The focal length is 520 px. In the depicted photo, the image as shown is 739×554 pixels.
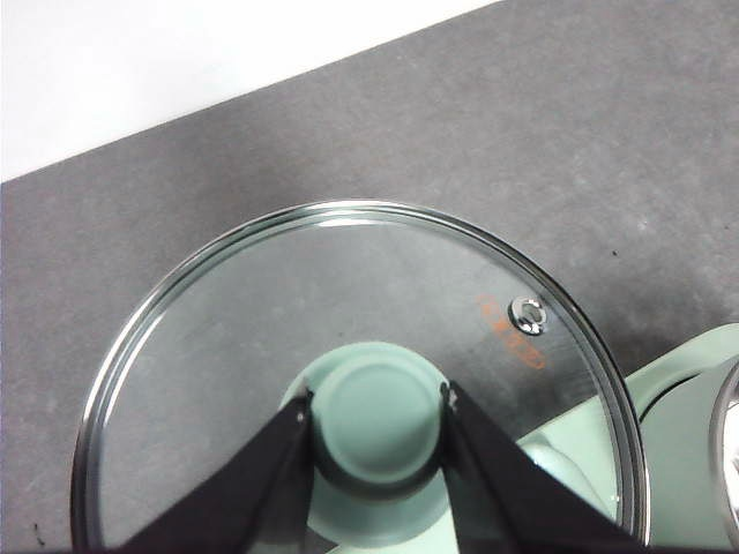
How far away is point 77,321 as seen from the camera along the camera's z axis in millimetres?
388

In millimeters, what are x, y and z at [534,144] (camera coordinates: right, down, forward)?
(140, -119, 471)

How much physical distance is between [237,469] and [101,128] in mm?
436

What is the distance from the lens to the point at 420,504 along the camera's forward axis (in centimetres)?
11.2

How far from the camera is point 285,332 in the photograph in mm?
387

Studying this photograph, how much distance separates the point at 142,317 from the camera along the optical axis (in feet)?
0.505

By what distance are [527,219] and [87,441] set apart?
0.372 meters

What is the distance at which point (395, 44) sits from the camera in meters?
0.517

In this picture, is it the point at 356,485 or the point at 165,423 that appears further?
the point at 165,423

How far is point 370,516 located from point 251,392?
0.917 feet

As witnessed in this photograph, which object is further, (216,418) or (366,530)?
(216,418)

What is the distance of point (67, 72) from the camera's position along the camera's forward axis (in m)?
0.375

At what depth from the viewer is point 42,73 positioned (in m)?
0.365

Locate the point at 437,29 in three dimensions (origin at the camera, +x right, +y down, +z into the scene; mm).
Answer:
(59, -249, 527)

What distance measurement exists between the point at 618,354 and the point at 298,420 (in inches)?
13.92

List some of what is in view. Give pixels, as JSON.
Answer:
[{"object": "glass lid", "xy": [231, 346]}]

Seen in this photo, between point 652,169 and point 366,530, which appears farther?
point 652,169

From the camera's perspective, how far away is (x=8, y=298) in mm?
393
